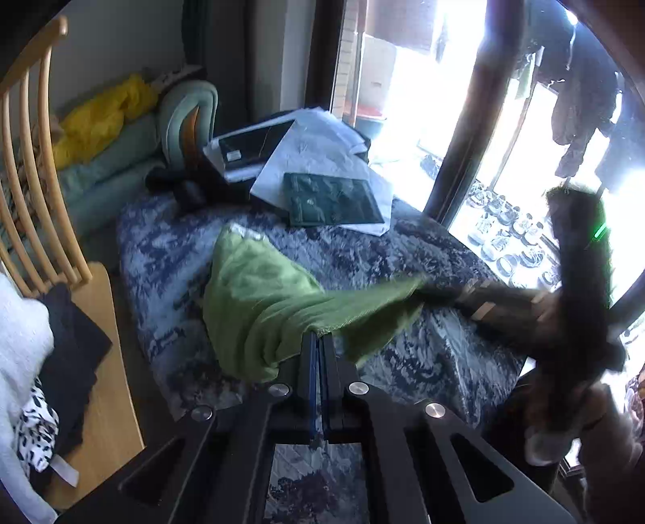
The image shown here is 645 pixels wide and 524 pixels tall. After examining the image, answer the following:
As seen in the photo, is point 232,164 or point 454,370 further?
point 232,164

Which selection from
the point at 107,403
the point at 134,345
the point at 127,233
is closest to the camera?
the point at 107,403

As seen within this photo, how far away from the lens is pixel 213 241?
1.489 feet

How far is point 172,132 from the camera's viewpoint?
1.700 ft

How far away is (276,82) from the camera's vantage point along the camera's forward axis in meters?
0.586

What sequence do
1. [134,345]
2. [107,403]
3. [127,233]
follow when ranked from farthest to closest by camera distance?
1. [127,233]
2. [134,345]
3. [107,403]

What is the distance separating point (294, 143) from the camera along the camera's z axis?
486 mm

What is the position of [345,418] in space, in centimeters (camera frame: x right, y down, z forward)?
(0.8, 3.8, 6.8)

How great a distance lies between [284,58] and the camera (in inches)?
20.44

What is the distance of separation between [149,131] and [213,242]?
1.688 feet

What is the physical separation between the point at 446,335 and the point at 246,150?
1.694 ft

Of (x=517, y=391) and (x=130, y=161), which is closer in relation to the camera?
(x=517, y=391)

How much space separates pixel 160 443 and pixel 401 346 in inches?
14.12

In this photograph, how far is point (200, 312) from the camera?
1.186 feet

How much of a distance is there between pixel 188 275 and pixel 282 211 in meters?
0.220

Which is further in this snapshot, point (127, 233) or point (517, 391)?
point (127, 233)

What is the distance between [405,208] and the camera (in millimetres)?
577

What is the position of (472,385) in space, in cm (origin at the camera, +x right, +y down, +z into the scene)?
(23.4, 15.4, 33.3)

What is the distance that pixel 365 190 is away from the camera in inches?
21.55

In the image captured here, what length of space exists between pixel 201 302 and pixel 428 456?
0.376 meters

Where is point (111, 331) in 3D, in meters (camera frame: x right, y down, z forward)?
(-0.281, 0.066, 0.283)

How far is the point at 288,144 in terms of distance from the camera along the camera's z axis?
0.483 metres
